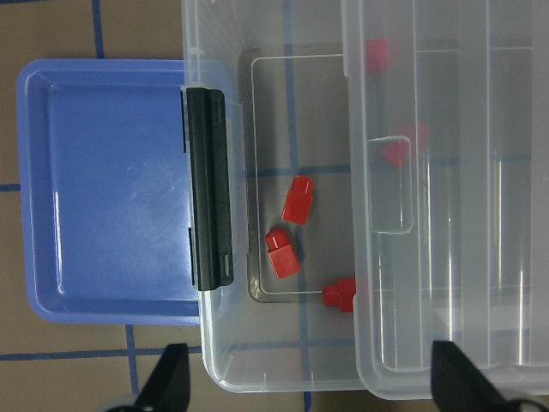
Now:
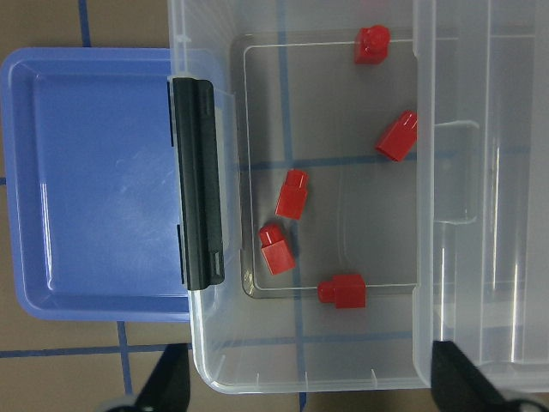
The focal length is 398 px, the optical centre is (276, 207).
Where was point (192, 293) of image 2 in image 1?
[202, 293]
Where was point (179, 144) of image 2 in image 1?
[192, 151]
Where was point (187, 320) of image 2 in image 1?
[194, 323]
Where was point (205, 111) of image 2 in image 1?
[216, 119]
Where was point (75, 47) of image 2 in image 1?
[89, 59]
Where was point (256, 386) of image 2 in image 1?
[264, 385]
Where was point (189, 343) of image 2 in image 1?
[195, 347]
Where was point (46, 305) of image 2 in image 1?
[56, 308]
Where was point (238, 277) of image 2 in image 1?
[244, 281]
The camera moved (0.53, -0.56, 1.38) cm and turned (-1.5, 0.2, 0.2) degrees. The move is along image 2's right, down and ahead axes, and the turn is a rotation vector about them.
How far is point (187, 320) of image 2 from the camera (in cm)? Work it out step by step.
Match in image 1: (194, 323)
Lens distortion: small
Corrected for the turn = (194, 323) rotated by (1.5, -0.2, -0.2) degrees = (194, 312)
Parallax in y = 312 - 320 = -8 px, too small to triangulate
Depth ~ 50.7 cm
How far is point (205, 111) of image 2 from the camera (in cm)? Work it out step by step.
Match in image 1: (216, 119)
Lens distortion: small
Corrected for the turn = (216, 119) rotated by (1.5, -0.2, -0.2) degrees = (214, 108)
Parallax in x = 214 - 205 = 9 px, too small to triangulate
Depth ~ 32.8 cm
